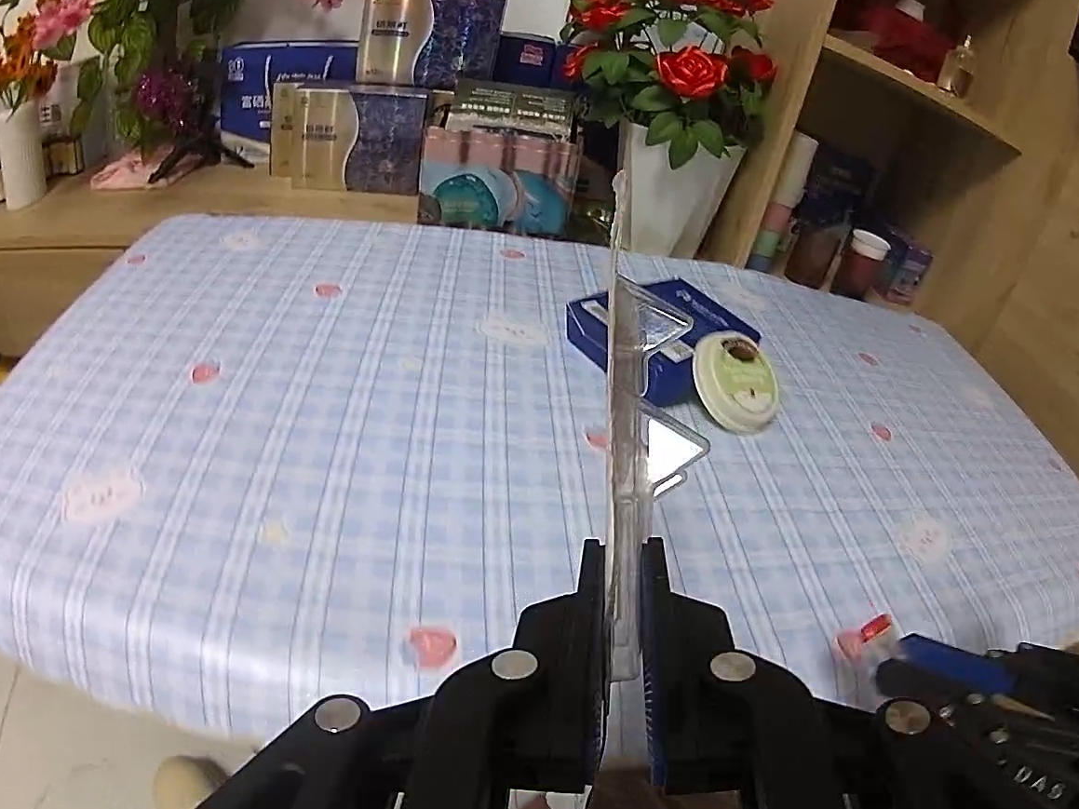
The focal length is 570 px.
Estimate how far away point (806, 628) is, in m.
0.329
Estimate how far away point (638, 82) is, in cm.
61.4
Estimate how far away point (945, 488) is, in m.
0.487
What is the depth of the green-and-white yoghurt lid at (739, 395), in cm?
47.0
